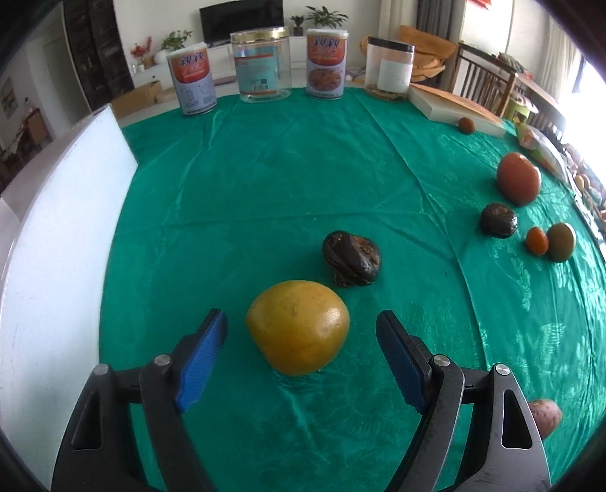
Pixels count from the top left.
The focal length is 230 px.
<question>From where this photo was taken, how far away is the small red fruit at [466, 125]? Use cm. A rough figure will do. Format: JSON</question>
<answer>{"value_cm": 27}</answer>
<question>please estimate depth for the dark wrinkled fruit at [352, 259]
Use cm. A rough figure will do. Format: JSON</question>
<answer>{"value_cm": 13}</answer>
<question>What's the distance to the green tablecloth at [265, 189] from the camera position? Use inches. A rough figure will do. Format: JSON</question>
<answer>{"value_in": 8}</answer>
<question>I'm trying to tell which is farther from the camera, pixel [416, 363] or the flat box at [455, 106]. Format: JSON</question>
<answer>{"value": "flat box at [455, 106]"}</answer>
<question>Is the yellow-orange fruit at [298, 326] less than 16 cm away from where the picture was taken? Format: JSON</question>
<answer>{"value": true}</answer>
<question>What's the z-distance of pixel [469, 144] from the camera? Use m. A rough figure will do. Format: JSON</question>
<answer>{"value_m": 0.26}</answer>
